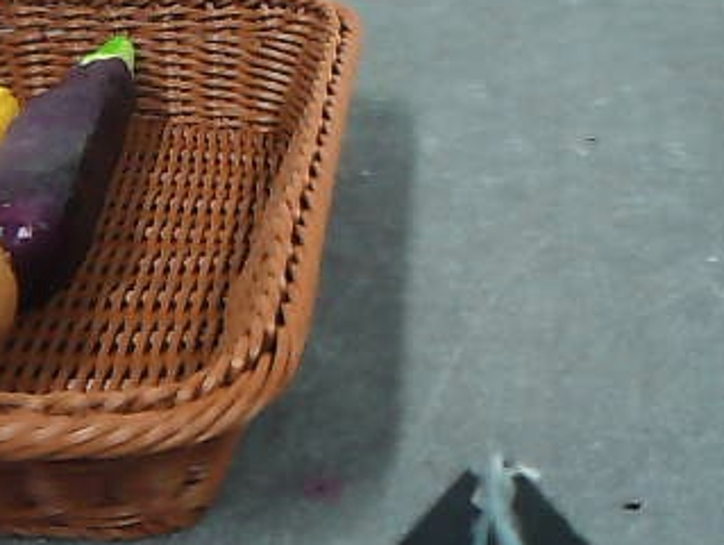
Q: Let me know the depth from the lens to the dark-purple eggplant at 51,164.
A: The camera is 35.6 cm from the dark-purple eggplant at 51,164.
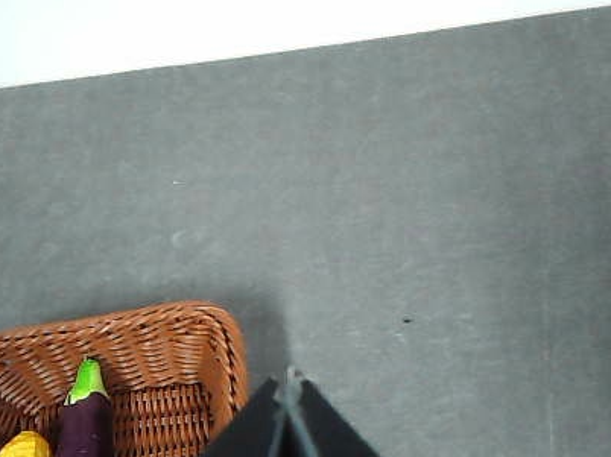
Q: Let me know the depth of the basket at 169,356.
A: The camera is 44.4 cm from the basket at 169,356.
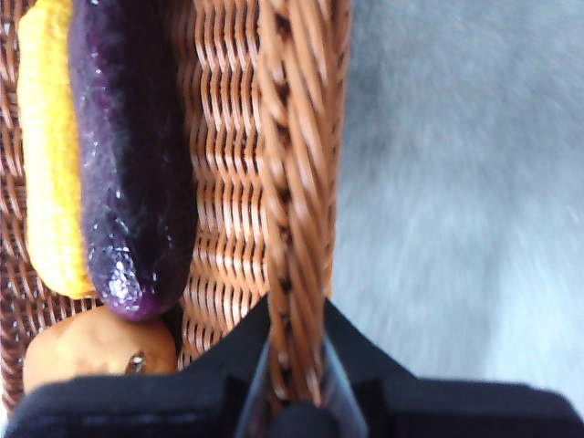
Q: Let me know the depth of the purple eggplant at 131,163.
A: The camera is 14.5 cm from the purple eggplant at 131,163.
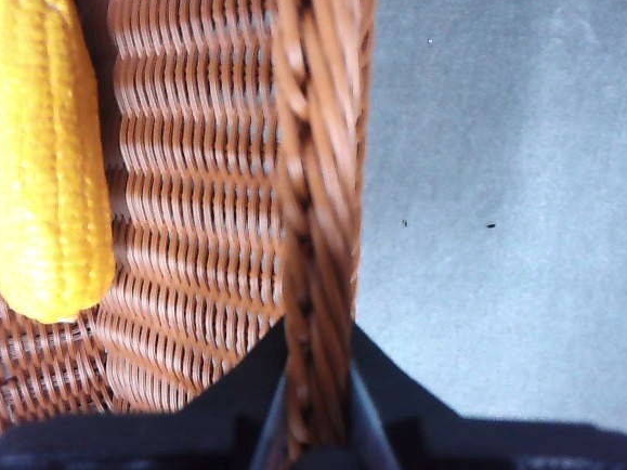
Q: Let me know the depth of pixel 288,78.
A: The camera is 9.0 cm from pixel 288,78.
